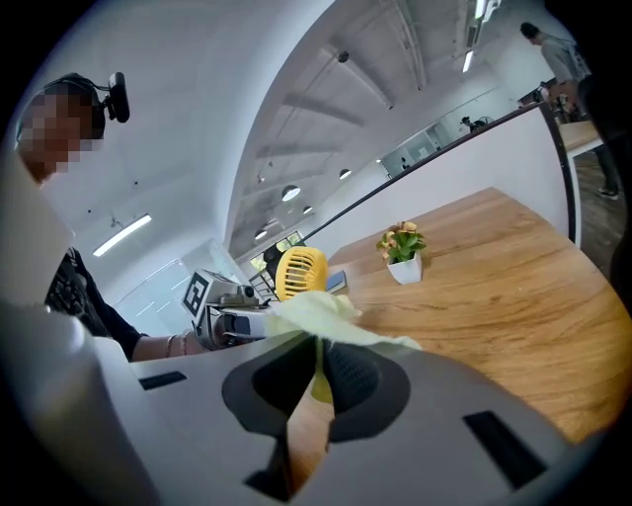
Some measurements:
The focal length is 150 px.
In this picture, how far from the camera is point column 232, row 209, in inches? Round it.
95 in
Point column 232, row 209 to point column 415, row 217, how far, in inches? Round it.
109 in
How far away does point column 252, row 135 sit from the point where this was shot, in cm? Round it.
122 cm
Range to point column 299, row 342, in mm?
87 mm
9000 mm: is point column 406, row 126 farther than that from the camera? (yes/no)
No
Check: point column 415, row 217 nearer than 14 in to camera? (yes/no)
No
